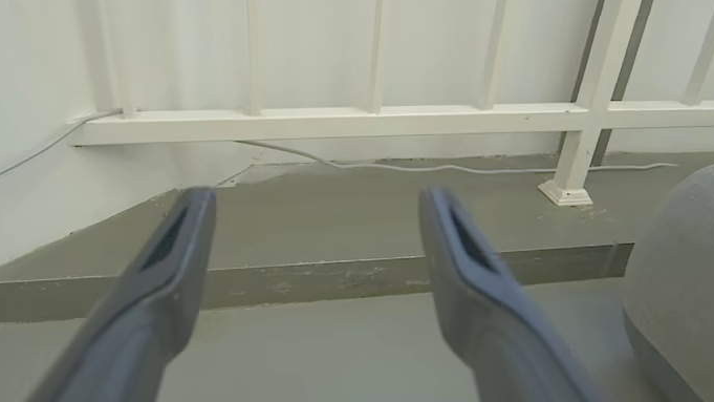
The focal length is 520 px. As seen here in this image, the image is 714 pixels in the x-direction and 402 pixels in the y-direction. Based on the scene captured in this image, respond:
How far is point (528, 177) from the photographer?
3.469 feet

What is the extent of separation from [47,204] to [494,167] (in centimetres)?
82.8

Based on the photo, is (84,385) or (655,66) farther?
(655,66)

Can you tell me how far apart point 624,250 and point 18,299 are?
94.5 cm

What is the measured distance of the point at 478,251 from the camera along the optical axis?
3.66 inches

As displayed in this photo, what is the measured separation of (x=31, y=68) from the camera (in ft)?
2.05

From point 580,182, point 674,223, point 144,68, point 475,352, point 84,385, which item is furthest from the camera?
point 580,182

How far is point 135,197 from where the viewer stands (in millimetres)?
863

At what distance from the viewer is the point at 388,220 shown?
2.917 feet

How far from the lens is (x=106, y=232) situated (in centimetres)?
79.1

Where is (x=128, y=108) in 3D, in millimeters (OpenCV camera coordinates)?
(-342, -139, 729)

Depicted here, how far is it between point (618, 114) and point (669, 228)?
0.35 metres

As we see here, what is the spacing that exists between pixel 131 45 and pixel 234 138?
0.21 metres

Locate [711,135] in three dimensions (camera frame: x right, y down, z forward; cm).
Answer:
(77.4, -14.4, 119.0)

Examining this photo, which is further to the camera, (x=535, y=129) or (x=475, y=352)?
(x=535, y=129)

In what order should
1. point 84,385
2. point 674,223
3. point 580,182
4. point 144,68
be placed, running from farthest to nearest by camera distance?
1. point 580,182
2. point 144,68
3. point 674,223
4. point 84,385

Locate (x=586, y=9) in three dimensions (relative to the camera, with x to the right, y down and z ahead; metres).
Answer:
(0.423, -0.355, 0.977)

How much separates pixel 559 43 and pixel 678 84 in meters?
0.25

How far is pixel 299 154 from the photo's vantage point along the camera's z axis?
3.375 feet

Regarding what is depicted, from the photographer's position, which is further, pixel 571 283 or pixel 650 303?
pixel 571 283

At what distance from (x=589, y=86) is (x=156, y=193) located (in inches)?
30.47

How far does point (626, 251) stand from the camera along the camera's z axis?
0.90 meters

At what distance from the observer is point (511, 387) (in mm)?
75
